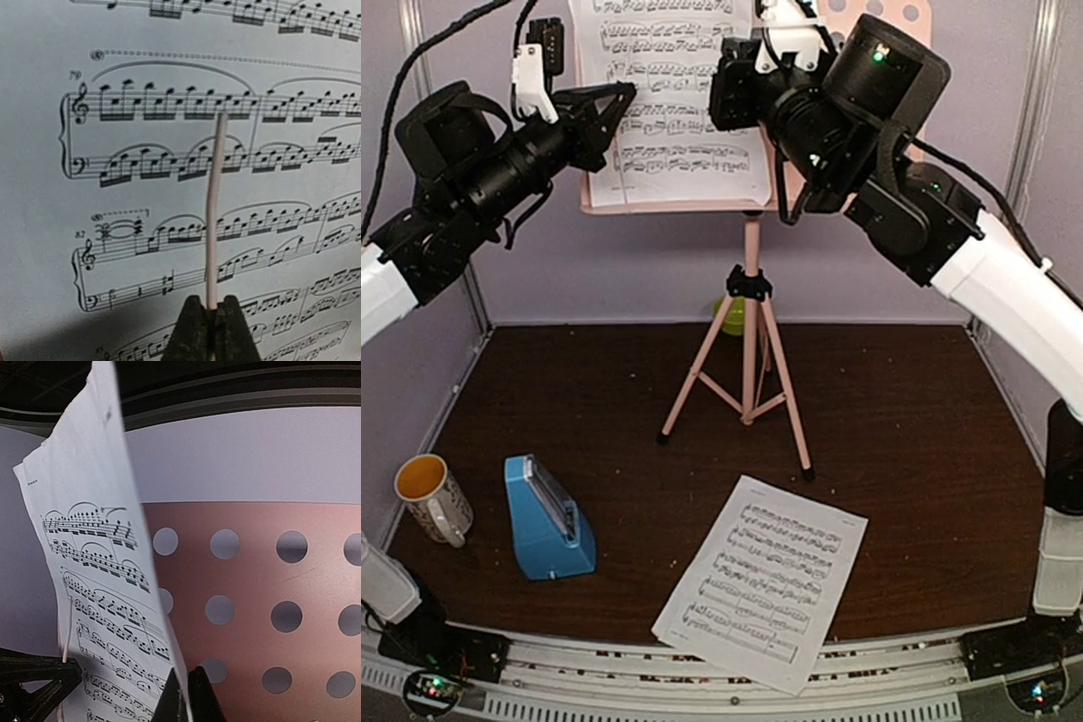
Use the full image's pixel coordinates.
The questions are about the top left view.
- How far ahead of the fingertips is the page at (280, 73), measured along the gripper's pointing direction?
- 3.0 cm
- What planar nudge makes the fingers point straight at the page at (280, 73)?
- Right: 1.9 cm, up: 6.3 cm
